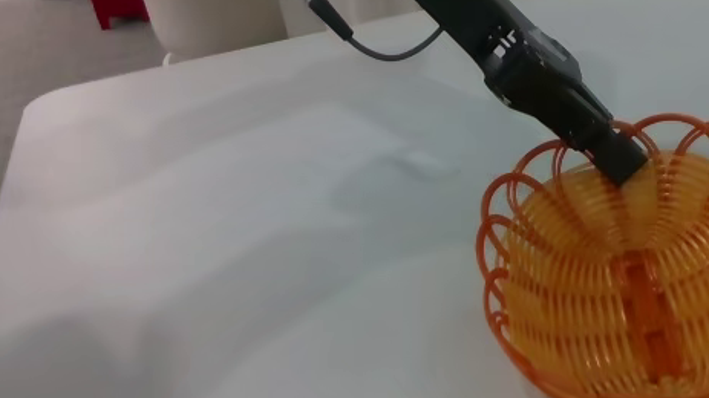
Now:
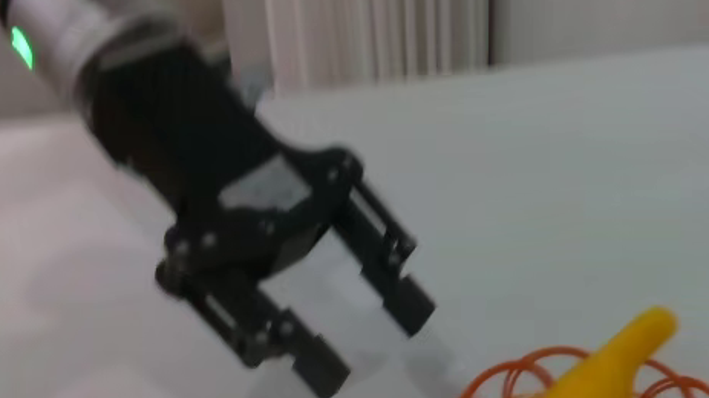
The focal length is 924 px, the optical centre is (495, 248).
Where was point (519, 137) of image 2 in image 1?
[563, 15]
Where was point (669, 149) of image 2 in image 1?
[703, 5]
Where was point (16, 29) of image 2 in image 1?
moved
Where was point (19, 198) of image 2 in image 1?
[132, 111]
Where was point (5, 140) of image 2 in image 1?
[115, 74]
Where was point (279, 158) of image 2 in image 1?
moved
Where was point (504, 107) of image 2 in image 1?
out of view
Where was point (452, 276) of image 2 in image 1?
[509, 119]
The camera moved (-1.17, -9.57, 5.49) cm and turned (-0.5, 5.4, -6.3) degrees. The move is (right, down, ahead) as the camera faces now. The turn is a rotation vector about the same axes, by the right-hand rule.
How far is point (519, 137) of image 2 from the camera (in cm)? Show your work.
Match in image 1: (563, 15)
Lens distortion: small
With the camera's turn undone = (563, 15) rotated by (0.5, -5.4, 6.3) degrees = (502, 11)
Disparity in y = 11 - 137 = -126 px
Pixels from centre = 11 - 248 = -237 px
Depth = (focal length * move down - pixels from centre * move ahead) / disparity = (924 * (-9.57) - (-237) * 5.49) / (-126) = (-8842.68 - (-1301.13)) / (-126) = -7541.55 / (-126) = 59.9 cm
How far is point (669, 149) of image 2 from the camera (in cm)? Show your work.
Match in image 1: (703, 5)
Lens distortion: small
With the camera's turn undone = (703, 5) rotated by (0.5, -5.4, 6.3) degrees = (639, 20)
Disparity in y = 20 - 149 = -129 px
Pixels from centre = 20 - 248 = -228 px
Depth = (focal length * move down - pixels from centre * move ahead) / disparity = (924 * (-9.57) - (-228) * 5.49) / (-129) = (-8842.68 - (-1251.72)) / (-129) = -7590.96 / (-129) = 58.8 cm
